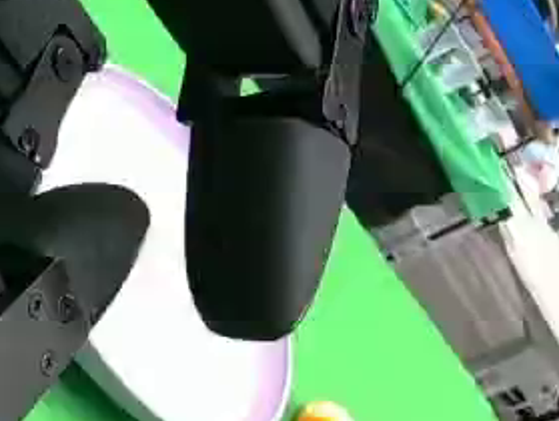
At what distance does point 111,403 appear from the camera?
332mm

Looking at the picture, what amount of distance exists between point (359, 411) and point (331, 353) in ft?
0.140

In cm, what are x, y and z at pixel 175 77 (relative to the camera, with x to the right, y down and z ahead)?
(-7.3, -9.4, 54.9)

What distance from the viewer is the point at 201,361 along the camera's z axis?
39.9 cm

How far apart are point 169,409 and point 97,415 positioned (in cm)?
4.3

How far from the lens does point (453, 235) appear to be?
1248 mm

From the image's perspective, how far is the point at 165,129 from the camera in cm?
44.4

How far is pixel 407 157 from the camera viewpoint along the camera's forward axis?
1179 millimetres

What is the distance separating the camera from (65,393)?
1.014 ft

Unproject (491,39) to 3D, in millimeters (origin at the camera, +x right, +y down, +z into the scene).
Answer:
(325, -265, 1200)

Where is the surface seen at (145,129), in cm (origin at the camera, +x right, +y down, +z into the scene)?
(-7.4, -4.5, 43.4)

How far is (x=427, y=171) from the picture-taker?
119.1cm

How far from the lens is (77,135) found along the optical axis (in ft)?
1.254

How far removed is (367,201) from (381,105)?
16.4 cm

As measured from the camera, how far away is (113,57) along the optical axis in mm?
479

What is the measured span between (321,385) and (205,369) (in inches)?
5.56
